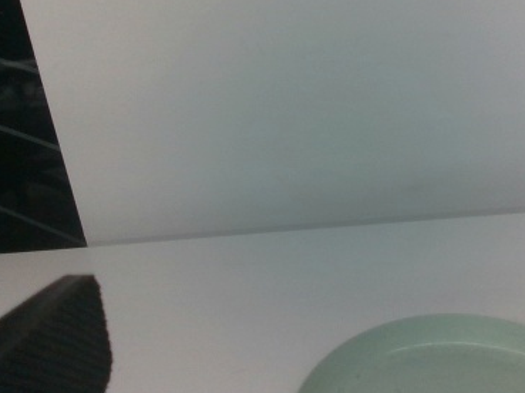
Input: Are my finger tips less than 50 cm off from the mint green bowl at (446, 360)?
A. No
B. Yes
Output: B
